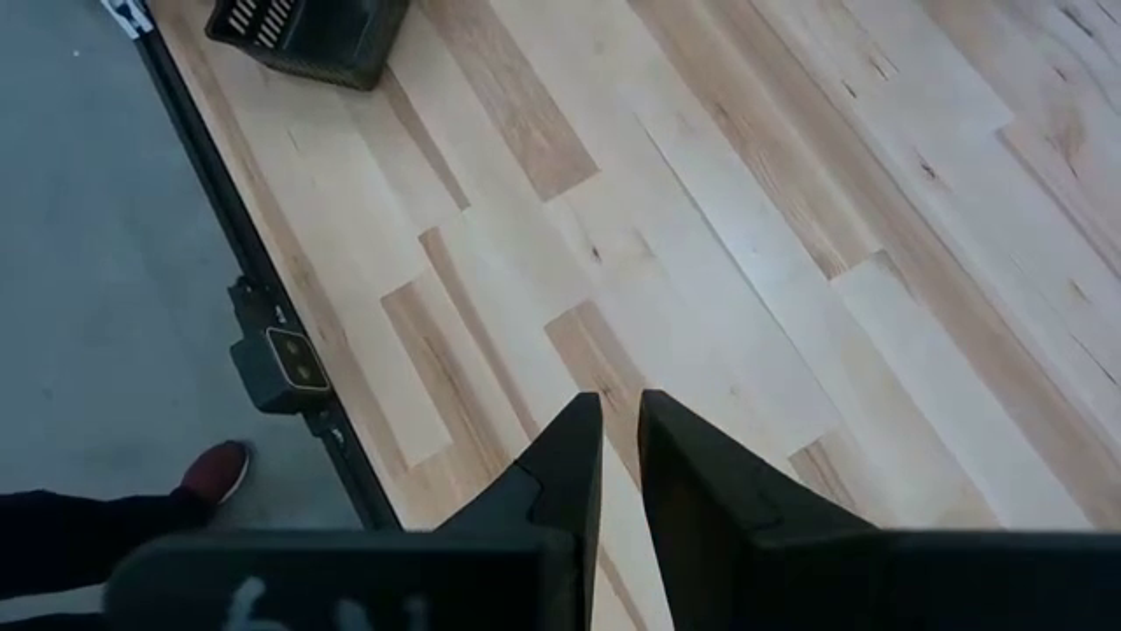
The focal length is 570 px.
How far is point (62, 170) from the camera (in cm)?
141.6
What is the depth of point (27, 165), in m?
1.43
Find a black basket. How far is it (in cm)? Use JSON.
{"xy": [321, 41], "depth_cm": 42.8}
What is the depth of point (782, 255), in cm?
37.7
